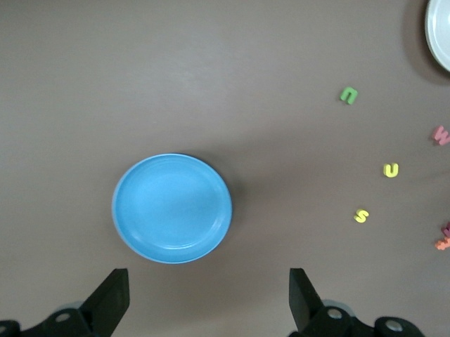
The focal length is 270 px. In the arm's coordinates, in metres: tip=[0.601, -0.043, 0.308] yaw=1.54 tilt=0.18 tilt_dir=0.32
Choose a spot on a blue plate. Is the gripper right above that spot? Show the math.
Blue plate: at (172, 200)
Going straight down, the gripper lands at: (209, 165)
Gap right in the image: about -0.066 m
Gap up in the image: about -0.064 m
Image right, in the arm's axes = (cos(yaw), sin(yaw)) = (cos(1.54), sin(1.54)) = (0.031, 1.000)
Image up, in the arm's axes = (-sin(yaw), cos(yaw)) = (-1.000, 0.031)
Move = gap right * image right + gap up * image up = -0.066 * (0.031, 1.000) + (-0.064) * (-1.000, 0.031) = (0.062, -0.068) m
New position = tip + move = (0.601, -0.043) + (0.062, -0.068) = (0.663, -0.111) m
Length of the move = sqrt(0.062^2 + (-0.068)^2) = 0.092 m
Lined up (within 0.02 m)? 0.092 >= 0.02, so no
